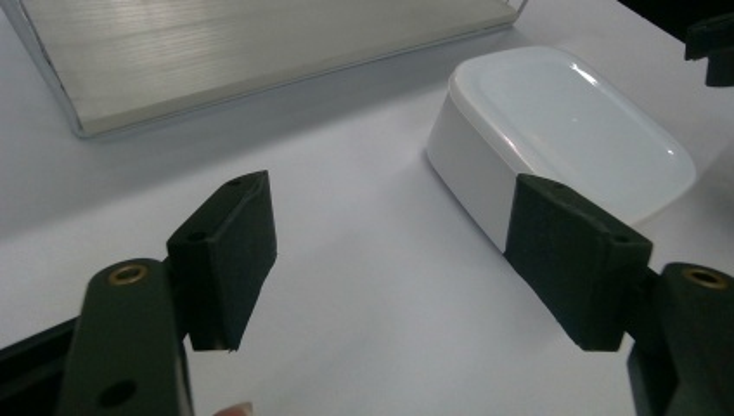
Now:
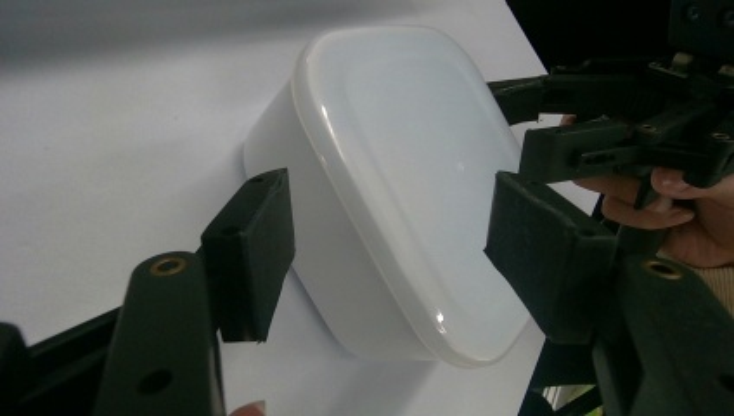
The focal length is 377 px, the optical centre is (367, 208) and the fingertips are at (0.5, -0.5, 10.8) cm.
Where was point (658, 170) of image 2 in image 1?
out of view
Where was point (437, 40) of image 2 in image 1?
[546, 51]
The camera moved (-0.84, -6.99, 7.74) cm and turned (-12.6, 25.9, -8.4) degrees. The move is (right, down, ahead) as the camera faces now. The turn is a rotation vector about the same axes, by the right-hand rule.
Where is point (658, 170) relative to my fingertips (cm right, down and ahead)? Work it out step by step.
In image 1: out of view, so can't triangulate
Depth by eye ≈ 16.6 cm
Right of the camera ≈ 13.0 cm
Down from the camera ≈ -1.7 cm
From the fingertips = (right, down, depth) - fingertips = (13.0, -1.7, 16.6) - (0.5, -0.5, 10.8) = (12.5, -1.2, 5.8) cm
Between the fingers? no
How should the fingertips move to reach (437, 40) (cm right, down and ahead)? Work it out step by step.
In image 1: (546, 51)
Lens distortion: small
Without the rotation = (546, 51) rotated by (12.6, -25.9, 8.4) degrees = (399, -15)
Disparity in y = -15 - 40 = -55 px
Pixels from centre = -15 - 208 = -223 px
Depth = (focal length * move down - pixels from centre * move ahead) / disparity = (377 * (-6.99) - (-223) * 7.74) / (-55) = (-2635.23 - (-1726.02)) / (-55) = -909.21 / (-55) = 16.5 cm
Right of the camera = (x - centre x) * depth / focal length = (437 - 367) * 16.5 / 377 = 3.1 cm
Down from the camera = (y - centre y) * depth / focal length = (40 - 208) * 16.5 / 377 = -7.4 cm
From the fingertips = (right, down, depth) - fingertips = (3.1, -7.4, 16.5) - (0.5, -0.5, 10.8) = (2.6, -6.9, 5.7) cm
Between the fingers? no
